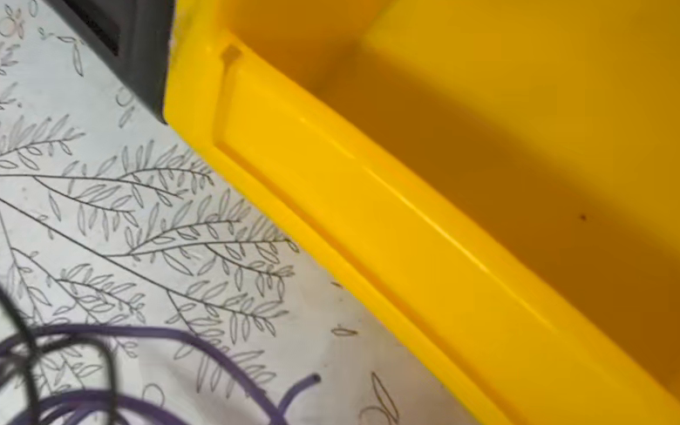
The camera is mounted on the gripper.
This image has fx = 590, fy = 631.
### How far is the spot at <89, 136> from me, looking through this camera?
~16.7 centimetres

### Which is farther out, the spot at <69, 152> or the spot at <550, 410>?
the spot at <69, 152>

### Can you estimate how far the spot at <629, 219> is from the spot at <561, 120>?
~2.5 centimetres

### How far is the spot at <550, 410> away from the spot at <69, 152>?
~14.0 centimetres

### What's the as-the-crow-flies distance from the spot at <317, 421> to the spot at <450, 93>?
~8.0 centimetres

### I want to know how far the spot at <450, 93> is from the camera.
~15.1 centimetres

